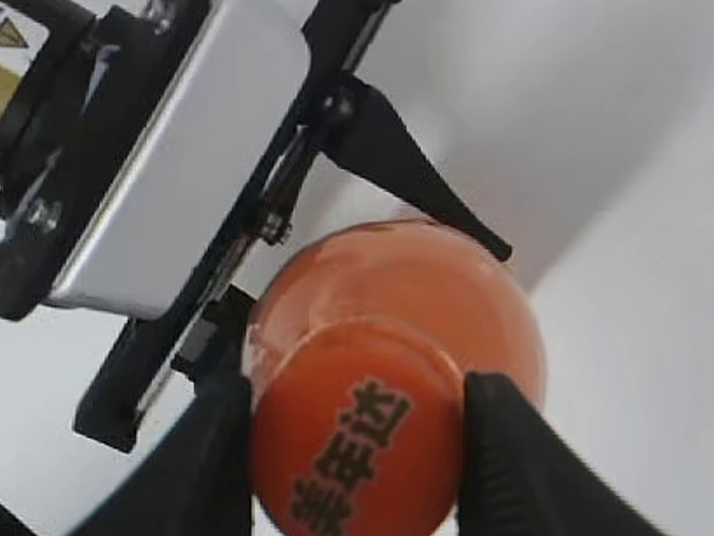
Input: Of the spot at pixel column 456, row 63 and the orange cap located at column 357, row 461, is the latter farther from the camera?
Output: No.
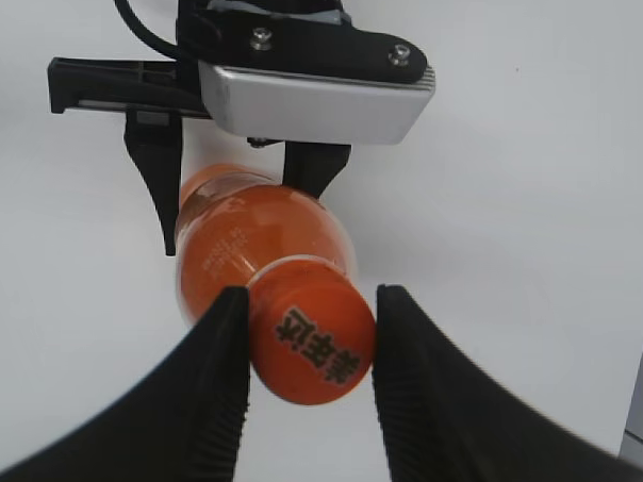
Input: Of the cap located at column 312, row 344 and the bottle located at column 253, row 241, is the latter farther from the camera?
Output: Yes.
